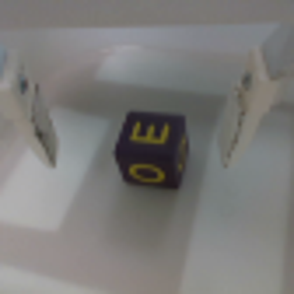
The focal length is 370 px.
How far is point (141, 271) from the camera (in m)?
0.197
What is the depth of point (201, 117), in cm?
25.4
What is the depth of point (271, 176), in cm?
22.1
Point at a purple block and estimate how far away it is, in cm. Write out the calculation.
Position in the image: (148, 152)
Edge pixels: (152, 113), (152, 183)
Size in pixels = 183 − 113 = 70 px
True size ≈ 4.1 cm
Distance = focal length × true size ÷ size in pixels = 370 × 4.1 ÷ 70 = 21.7 cm
